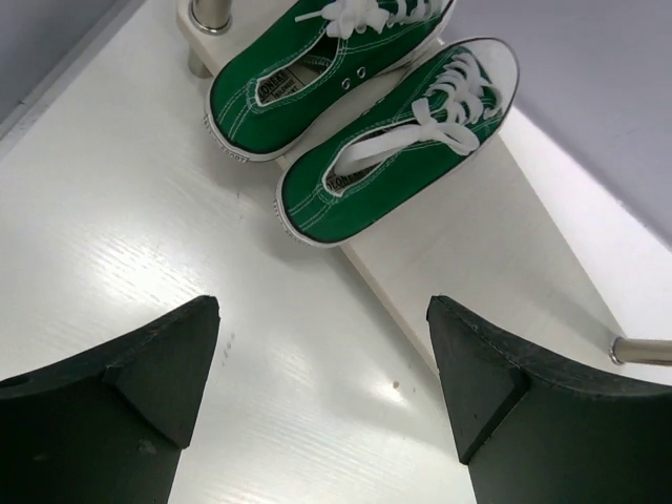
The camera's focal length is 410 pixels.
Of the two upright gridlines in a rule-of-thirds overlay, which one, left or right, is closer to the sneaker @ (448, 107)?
right
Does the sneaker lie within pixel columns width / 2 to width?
yes
